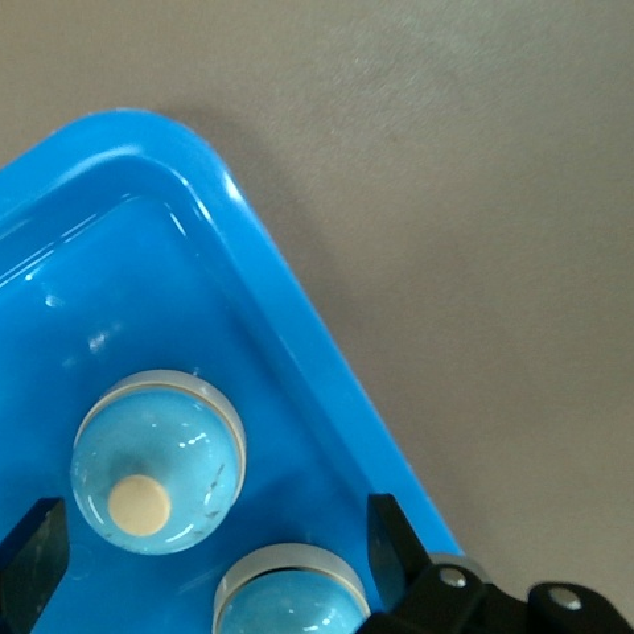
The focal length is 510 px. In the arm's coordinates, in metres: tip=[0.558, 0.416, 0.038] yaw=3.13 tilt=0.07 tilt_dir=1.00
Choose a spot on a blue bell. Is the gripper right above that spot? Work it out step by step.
Blue bell: at (161, 458)
Going straight down, the gripper lands at: (218, 493)
Offset right in the picture ~ -0.018 m
Offset up in the picture ~ 0.014 m
Picture right, in the arm's axes = (cos(yaw), sin(yaw)) = (cos(3.13), sin(3.13)) = (-1.000, 0.012)
Picture up, in the arm's axes = (-sin(yaw), cos(yaw)) = (-0.012, -1.000)
Move = offset right * picture right + offset up * picture up = -0.018 * (-1.000, 0.012) + 0.014 * (-0.012, -1.000) = (0.018, -0.014) m
Target = tip + move = (0.558, 0.416) + (0.018, -0.014) = (0.576, 0.402) m
Length of the move = sqrt(0.018**2 + (-0.014)**2) = 0.023 m
Lined up (within 0.02 m)? 0.023 >= 0.02, so no
